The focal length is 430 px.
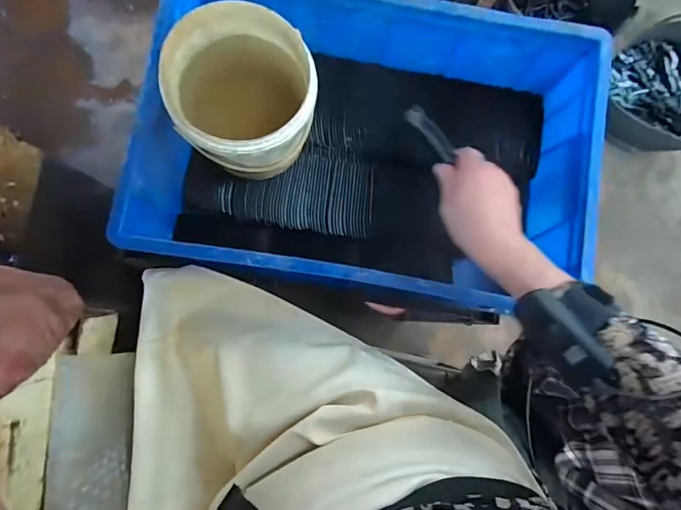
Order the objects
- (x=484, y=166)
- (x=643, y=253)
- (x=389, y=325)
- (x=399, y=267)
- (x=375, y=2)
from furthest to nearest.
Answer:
(x=643, y=253) → (x=389, y=325) → (x=399, y=267) → (x=375, y=2) → (x=484, y=166)

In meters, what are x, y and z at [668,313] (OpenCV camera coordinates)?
(1.066, 0.190, 1.332)

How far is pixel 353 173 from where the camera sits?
1.992 ft

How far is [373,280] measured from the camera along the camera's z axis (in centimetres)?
45.1

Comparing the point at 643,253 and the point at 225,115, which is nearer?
the point at 225,115

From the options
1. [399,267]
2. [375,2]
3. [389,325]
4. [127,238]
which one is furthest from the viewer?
[389,325]

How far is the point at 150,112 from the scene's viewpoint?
0.479 m

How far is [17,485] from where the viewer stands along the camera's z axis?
0.400 m

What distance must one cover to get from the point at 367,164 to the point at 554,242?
10.61 inches

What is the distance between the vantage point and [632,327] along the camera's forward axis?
30.9 cm

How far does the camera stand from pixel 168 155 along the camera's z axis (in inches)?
20.18

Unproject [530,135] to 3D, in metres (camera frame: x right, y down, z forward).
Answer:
(0.269, -0.169, 0.595)

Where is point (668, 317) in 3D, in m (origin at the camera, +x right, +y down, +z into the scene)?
(1.059, 0.203, 1.323)

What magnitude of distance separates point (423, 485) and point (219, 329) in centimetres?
34.5

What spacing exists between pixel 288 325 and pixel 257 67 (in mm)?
342

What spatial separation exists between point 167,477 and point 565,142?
62.7 cm

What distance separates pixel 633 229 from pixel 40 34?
6.201 feet

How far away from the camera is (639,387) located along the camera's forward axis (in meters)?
0.286

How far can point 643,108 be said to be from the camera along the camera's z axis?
3.905ft

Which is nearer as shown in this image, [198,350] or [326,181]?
[198,350]

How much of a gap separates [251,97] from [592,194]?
1.463 ft

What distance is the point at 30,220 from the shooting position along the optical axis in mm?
691

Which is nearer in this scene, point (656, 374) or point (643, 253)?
point (656, 374)
